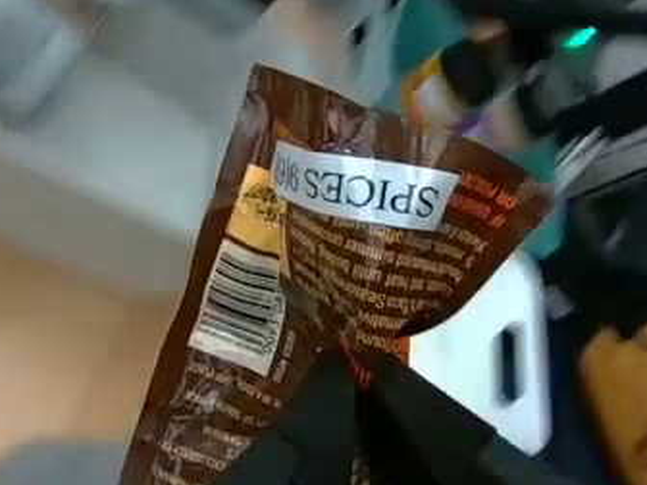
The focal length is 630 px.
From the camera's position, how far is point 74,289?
0.929ft

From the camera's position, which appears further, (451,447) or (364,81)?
(364,81)

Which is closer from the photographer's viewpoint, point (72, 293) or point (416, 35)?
point (72, 293)

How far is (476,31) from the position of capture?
1.825ft

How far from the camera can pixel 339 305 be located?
0.102 meters

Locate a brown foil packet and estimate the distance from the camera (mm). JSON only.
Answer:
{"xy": [316, 268], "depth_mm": 104}

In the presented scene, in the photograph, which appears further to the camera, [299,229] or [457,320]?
[457,320]

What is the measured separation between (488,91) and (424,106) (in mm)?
44

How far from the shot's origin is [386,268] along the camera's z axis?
0.327 ft

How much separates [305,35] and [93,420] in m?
0.330

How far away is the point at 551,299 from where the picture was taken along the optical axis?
26.70 inches

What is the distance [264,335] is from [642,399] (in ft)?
3.995

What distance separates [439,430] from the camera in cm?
7.5

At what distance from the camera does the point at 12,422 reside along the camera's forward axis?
0.244 m

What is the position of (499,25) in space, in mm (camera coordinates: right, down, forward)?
(150, -185, 554)

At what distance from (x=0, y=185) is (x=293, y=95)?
5.76 inches

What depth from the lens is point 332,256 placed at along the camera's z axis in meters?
0.102

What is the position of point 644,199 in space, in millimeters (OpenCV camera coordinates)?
(117, -16, 237)
